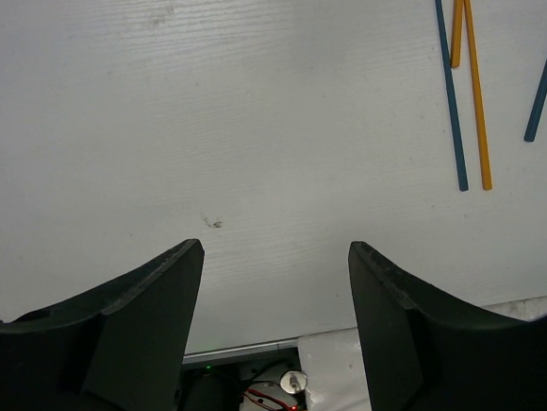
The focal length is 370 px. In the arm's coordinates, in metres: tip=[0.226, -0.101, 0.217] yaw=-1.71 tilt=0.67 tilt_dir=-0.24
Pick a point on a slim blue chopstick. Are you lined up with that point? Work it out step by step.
Slim blue chopstick: at (459, 160)
Where the gripper would land if it went straight down: (265, 177)
Error right in the picture ≈ 0.185 m
Error up in the picture ≈ 0.017 m
Picture right, in the arm's axes = (cos(yaw), sin(yaw)) = (cos(-1.71), sin(-1.71)) = (-0.139, -0.990)
Picture up, in the arm's axes = (-sin(yaw), cos(yaw)) = (0.990, -0.139)
Move = error right × picture right + error up × picture up = 0.185 × (-0.139, -0.990) + 0.017 × (0.990, -0.139) = (-0.009, -0.186) m
Goal = tip + move = (0.226, -0.101) + (-0.009, -0.186) = (0.217, -0.287) m
Length of the move = √((-0.009)² + (-0.186)²) = 0.186 m
Lined up (within 0.02 m)? 0.186 ≥ 0.02, so no
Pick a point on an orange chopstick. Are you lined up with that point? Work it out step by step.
Orange chopstick: at (478, 108)
Where the gripper would land if it went straight down: (265, 177)
Error right in the picture ≈ 0.197 m
Error up in the picture ≈ 0.065 m
Picture right, in the arm's axes = (cos(yaw), sin(yaw)) = (cos(-1.71), sin(-1.71)) = (-0.139, -0.990)
Picture up, in the arm's axes = (-sin(yaw), cos(yaw)) = (0.990, -0.139)
Move = error right × picture right + error up × picture up = 0.197 × (-0.139, -0.990) + 0.065 × (0.990, -0.139) = (0.037, -0.204) m
Goal = tip + move = (0.226, -0.101) + (0.037, -0.204) = (0.263, -0.305) m
Length of the move = √(0.037² + (-0.204)²) = 0.207 m
Lined up (within 0.02 m)? 0.207 ≥ 0.02, so no
